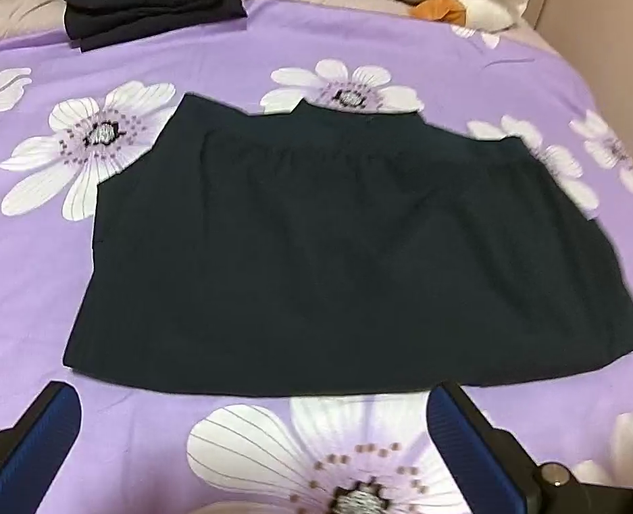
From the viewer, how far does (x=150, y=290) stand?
293 mm

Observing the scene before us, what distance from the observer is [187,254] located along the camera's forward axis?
1.044ft

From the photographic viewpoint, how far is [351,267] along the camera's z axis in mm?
345

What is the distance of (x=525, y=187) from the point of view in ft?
1.480

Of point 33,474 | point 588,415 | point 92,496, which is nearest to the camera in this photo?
point 33,474

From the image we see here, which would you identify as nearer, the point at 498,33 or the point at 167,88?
the point at 167,88

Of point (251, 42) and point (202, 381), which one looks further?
point (251, 42)

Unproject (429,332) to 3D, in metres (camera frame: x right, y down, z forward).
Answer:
(0.090, 0.058, 0.315)

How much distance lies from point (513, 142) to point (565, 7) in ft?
4.189

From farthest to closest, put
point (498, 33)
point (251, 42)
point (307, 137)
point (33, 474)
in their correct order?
point (498, 33) > point (251, 42) > point (307, 137) > point (33, 474)

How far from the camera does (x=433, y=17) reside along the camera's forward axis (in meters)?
0.733

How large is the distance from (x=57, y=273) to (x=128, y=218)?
8.0 centimetres

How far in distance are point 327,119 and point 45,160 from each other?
326 millimetres

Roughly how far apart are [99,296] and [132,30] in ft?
1.706

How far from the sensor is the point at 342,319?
30.9 cm

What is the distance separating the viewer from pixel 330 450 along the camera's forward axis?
0.846 feet

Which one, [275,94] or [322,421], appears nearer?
[322,421]

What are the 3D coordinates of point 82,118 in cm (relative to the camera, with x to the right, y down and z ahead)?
(-28.2, -17.5, 43.5)

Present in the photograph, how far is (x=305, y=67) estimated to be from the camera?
59.8 centimetres

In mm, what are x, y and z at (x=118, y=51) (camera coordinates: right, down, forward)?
(-300, -331, 547)

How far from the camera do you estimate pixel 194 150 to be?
375mm

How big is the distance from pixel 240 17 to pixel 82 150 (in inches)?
15.25

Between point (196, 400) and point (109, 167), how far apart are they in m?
0.268
